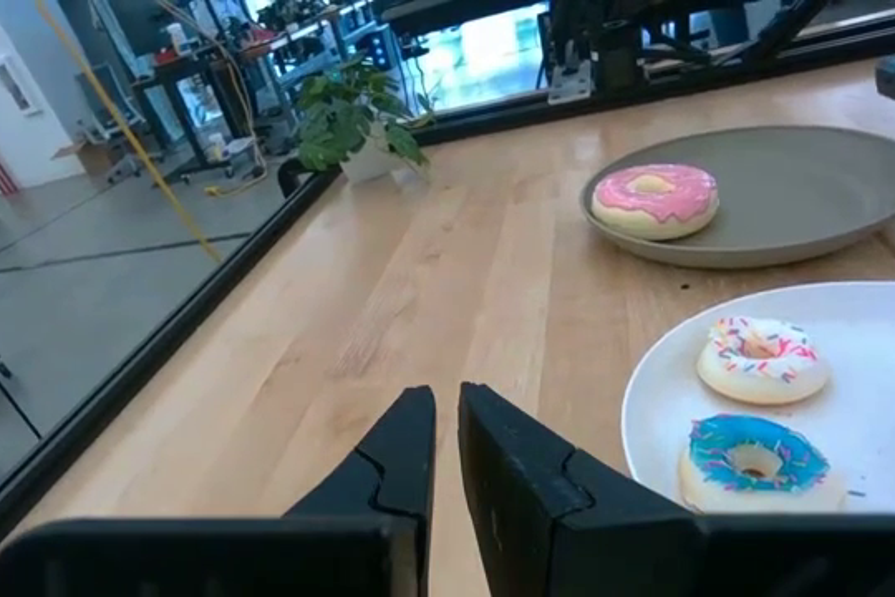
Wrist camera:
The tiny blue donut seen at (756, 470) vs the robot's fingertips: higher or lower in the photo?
Lower.
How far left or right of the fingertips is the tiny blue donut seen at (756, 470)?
133 millimeters to the right.
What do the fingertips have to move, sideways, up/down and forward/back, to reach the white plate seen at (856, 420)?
191 millimeters to the right / 70 millimeters down / 103 millimeters forward.
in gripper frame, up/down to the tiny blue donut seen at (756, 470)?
77 millimeters down.
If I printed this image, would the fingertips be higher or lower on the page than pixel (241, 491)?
Higher.
